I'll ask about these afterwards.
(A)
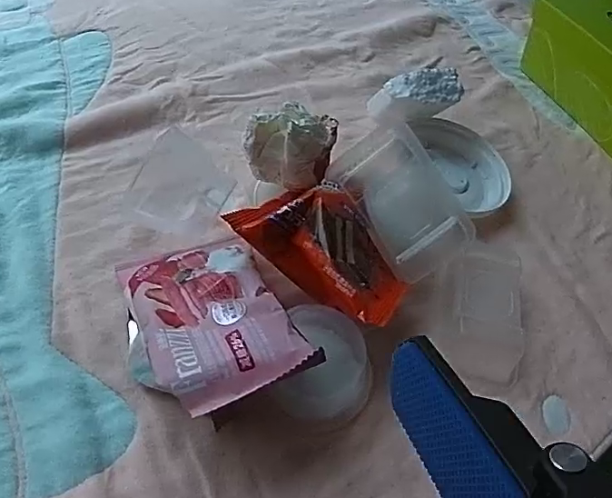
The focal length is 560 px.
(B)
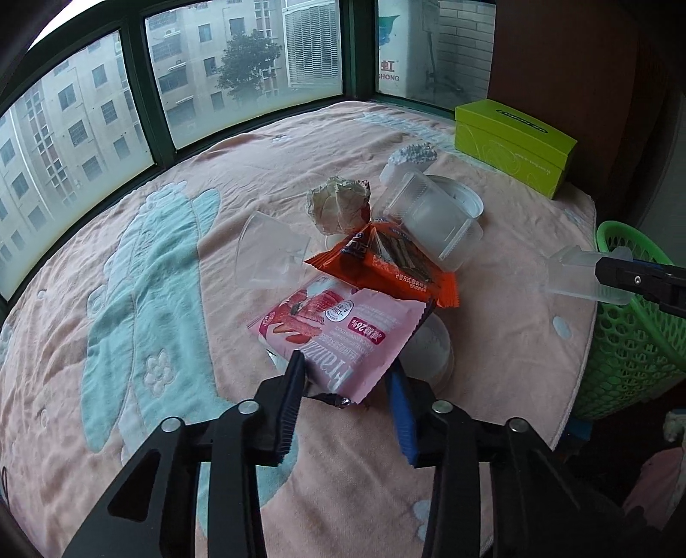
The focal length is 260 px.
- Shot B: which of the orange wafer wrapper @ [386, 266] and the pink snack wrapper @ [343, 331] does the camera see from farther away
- The orange wafer wrapper
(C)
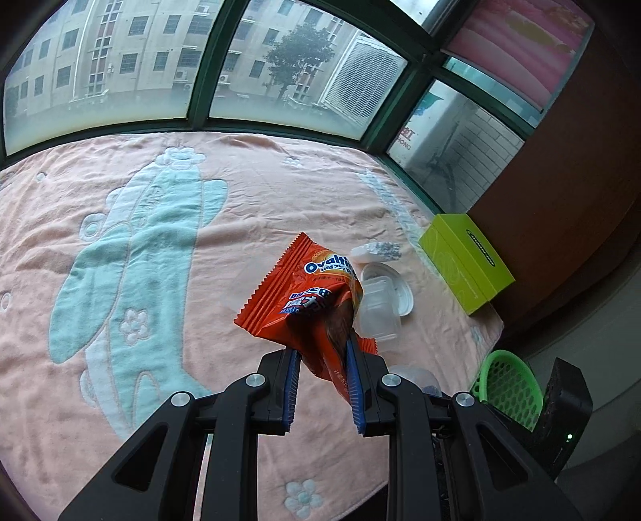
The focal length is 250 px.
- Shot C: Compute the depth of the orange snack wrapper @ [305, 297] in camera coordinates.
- 4.3 inches
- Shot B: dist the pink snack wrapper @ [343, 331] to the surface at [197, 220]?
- 11.0 inches
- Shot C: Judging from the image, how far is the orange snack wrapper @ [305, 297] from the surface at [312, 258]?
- 1.3 inches
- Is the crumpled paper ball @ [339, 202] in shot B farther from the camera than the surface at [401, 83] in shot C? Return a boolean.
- False
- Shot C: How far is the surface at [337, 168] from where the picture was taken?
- 23.6 inches
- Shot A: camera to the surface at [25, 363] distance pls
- 10.1 inches
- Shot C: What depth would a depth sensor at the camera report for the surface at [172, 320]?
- 8.6 inches
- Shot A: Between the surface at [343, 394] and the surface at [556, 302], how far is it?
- 6.6 inches
